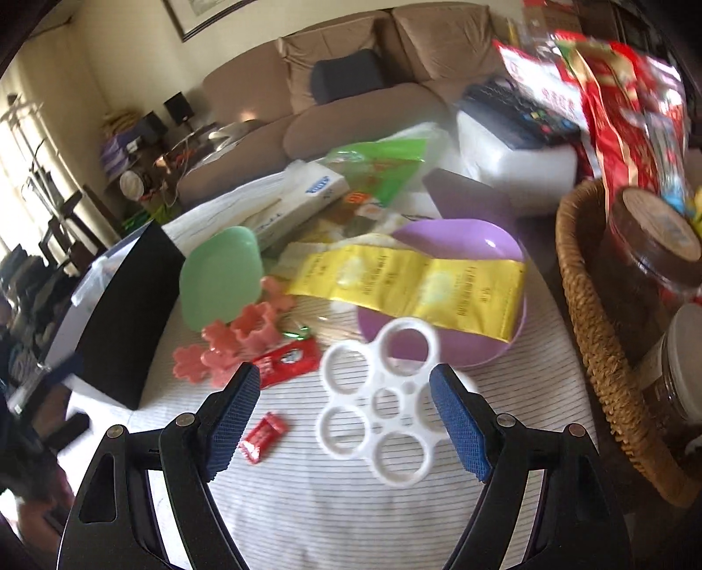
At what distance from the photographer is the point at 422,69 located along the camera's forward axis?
1011 mm

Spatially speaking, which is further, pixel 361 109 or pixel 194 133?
pixel 194 133

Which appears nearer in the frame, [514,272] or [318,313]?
[514,272]

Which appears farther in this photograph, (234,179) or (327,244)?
(234,179)

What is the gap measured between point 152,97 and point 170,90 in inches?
7.26

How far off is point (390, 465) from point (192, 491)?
158mm

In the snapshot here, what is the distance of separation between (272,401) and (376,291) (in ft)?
0.447

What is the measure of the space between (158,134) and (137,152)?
0.193m

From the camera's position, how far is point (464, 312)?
0.576 ft

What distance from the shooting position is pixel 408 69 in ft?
3.410

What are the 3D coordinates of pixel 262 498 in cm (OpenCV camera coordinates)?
(-6.8, 17.2, 16.7)

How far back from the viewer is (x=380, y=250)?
0.777 feet

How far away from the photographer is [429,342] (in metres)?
0.171

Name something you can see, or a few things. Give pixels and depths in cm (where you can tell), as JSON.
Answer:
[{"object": "purple bowl", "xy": [461, 246], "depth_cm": 21.8}, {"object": "yellow packet", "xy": [413, 285], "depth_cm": 21.1}, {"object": "small sachet", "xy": [263, 439], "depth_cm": 19.9}, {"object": "wicker basket", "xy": [588, 307]}, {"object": "tissue box", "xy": [303, 193], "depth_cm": 38.8}, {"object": "ring holder", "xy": [367, 401]}]

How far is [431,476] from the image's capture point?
0.485 feet

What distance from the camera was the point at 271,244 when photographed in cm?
37.1

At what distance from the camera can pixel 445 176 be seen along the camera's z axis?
24.4cm

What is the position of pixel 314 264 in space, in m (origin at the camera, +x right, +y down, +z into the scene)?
(-0.031, -0.027, 0.281)
